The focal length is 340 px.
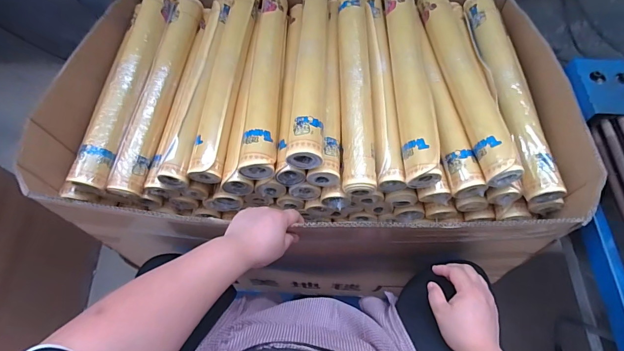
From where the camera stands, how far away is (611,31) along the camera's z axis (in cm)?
144.0

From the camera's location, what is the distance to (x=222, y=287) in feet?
1.41

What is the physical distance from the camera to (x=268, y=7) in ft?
2.63

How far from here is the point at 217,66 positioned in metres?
0.74

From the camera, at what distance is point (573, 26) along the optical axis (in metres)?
1.45

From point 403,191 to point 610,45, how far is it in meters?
1.54

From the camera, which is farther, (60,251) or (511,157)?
(60,251)

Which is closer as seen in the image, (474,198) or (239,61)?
(474,198)

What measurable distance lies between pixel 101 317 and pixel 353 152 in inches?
17.81

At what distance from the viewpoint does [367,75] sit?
2.350 feet

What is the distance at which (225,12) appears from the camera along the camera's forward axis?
818 mm

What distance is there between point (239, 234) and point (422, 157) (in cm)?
34.3

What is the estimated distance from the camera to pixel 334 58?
74.8 centimetres

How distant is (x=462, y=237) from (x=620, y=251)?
0.26m

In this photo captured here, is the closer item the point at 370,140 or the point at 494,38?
the point at 370,140

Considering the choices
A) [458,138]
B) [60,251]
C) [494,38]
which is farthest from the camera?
[60,251]

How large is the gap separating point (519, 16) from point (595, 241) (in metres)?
0.53

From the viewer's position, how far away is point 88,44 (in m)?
0.73

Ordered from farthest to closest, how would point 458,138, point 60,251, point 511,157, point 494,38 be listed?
1. point 60,251
2. point 494,38
3. point 458,138
4. point 511,157

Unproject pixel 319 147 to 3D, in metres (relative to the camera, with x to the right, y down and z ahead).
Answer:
(0.015, -0.049, 0.593)

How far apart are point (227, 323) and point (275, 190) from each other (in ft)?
0.83

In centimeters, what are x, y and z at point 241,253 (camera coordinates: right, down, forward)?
(-9.0, 10.0, 44.2)

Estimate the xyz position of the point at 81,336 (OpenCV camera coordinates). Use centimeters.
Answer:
(-21.7, 15.2, 33.2)
